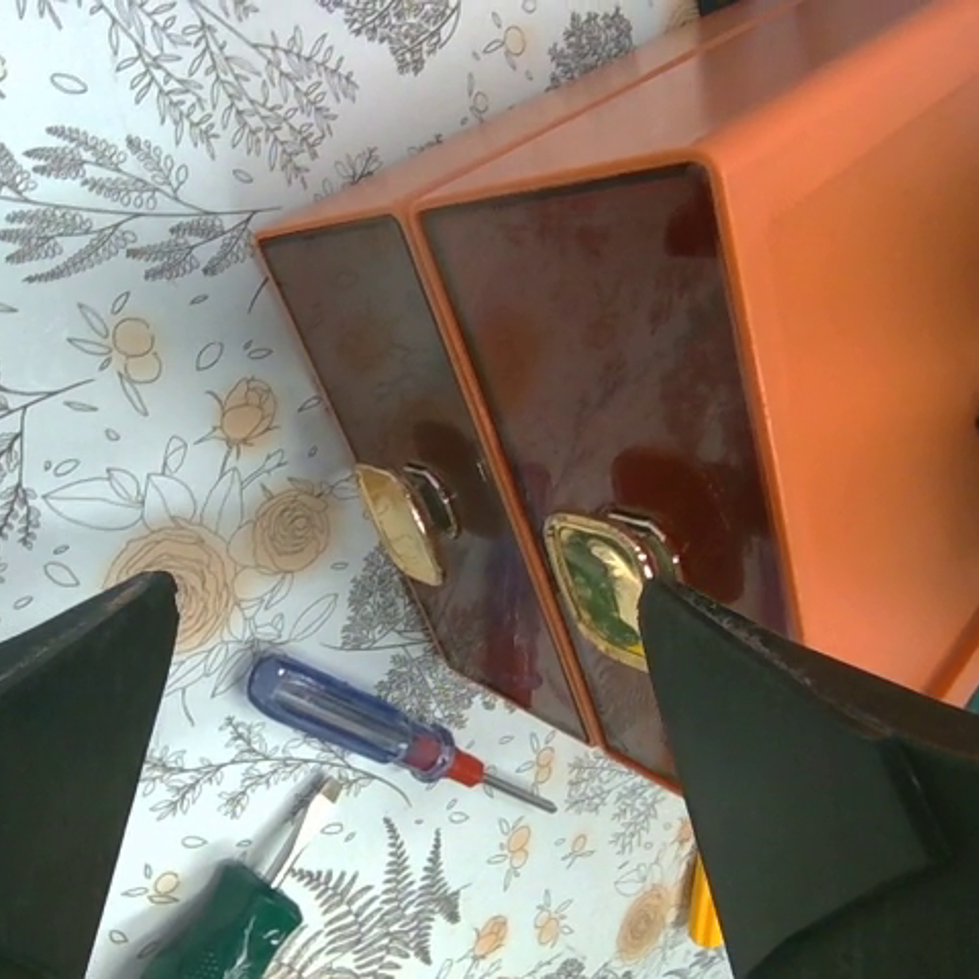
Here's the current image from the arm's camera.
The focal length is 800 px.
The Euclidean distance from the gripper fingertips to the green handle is 15 cm.
